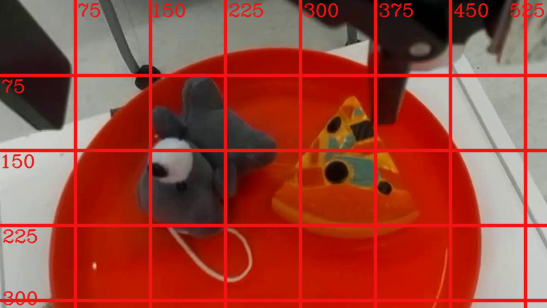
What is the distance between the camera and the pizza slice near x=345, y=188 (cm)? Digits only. 24.2
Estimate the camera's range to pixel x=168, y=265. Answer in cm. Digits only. 25.1
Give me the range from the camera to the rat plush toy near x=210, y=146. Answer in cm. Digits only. 24.4
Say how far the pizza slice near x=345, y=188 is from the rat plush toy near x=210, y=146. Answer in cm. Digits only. 6.2
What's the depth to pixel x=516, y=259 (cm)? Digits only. 24.1
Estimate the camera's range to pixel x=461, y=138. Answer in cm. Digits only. 27.2
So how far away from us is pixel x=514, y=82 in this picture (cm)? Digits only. 128.0
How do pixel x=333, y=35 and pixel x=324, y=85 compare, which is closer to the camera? pixel x=324, y=85
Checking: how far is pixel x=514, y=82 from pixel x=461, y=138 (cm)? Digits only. 112.8
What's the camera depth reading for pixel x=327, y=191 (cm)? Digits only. 24.1
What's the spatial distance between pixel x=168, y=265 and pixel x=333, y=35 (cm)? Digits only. 114.6
